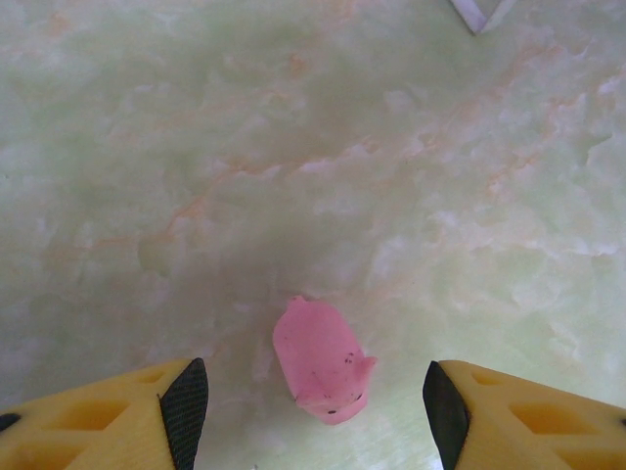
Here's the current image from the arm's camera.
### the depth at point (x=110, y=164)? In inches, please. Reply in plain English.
6.9 inches or so.

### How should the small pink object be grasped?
gently, by its sides

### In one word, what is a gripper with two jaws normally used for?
grasping

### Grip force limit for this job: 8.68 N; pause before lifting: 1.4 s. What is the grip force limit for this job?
8.68 N

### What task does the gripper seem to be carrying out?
picking up a small toy

